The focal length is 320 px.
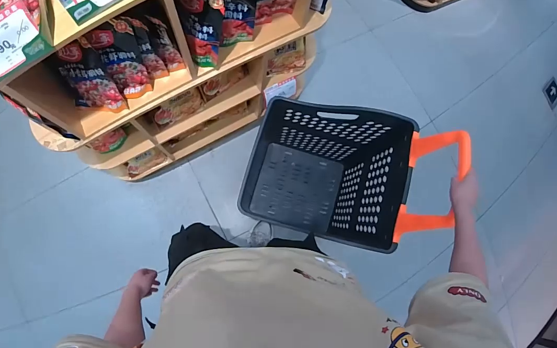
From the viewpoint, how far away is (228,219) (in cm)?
144.7

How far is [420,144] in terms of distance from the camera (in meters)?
0.835

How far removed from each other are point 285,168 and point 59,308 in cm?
142.9

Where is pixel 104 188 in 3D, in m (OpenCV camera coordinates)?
(-0.815, 0.082, 1.360)

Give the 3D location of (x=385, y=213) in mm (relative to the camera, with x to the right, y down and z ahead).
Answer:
(322, 121, 917)

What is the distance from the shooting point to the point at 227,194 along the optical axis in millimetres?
1448

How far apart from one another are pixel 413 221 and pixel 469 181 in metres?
0.201

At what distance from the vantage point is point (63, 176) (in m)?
1.386

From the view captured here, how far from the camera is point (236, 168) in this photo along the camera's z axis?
1475 millimetres

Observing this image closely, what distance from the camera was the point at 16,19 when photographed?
32.3 cm

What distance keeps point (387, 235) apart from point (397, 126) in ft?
1.125

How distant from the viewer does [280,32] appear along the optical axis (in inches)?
33.77

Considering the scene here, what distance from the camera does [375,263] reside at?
152.6 cm

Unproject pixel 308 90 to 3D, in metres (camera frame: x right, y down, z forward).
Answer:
(0.159, -0.424, 1.620)

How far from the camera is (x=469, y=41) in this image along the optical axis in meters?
1.814
